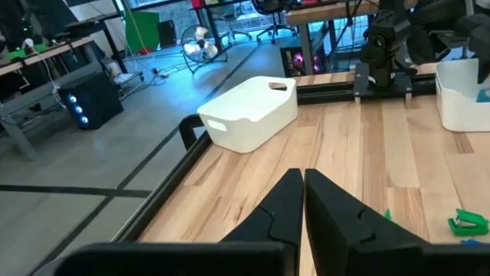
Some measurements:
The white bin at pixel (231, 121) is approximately 21 centimeters in width.
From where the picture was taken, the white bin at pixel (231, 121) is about 56 centimeters away.
